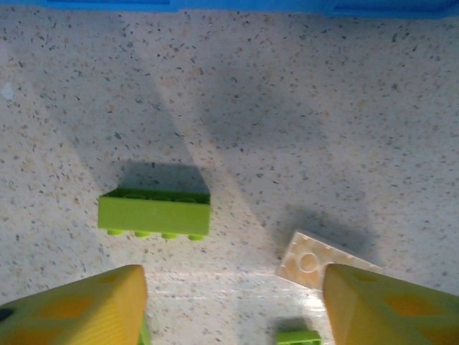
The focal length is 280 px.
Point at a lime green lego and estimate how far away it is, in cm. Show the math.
Pixel: (145, 212)
Opposite edges: (98, 210), (209, 217)
Span in the image = sqrt((209 - 98)**2 + (217 - 210)**2) = 111 px
Actual span ~ 6.2 cm
Distance = focal length * actual span / span in the image = 280 * 6.2 / 111 = 15.6 cm
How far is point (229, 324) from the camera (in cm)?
20.3
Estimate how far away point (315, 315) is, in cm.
20.6
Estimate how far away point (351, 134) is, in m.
0.192
